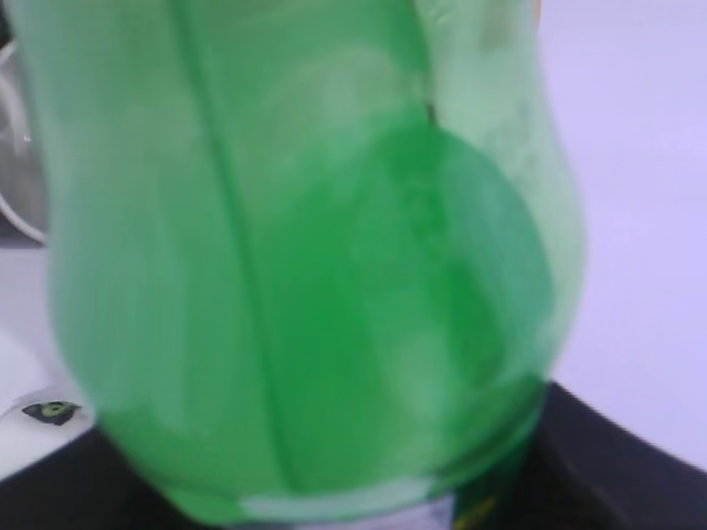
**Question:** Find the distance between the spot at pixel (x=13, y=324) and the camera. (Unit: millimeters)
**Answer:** 248 millimeters

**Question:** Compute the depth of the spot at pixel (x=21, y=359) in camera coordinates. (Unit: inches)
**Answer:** 9.9 inches

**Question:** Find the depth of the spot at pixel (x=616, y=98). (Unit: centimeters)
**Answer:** 33.7 centimeters

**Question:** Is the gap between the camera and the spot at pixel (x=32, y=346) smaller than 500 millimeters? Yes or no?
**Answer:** yes

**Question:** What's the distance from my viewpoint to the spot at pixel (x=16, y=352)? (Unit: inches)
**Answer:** 9.8 inches

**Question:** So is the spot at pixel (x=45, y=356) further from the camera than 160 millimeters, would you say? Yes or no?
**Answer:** yes

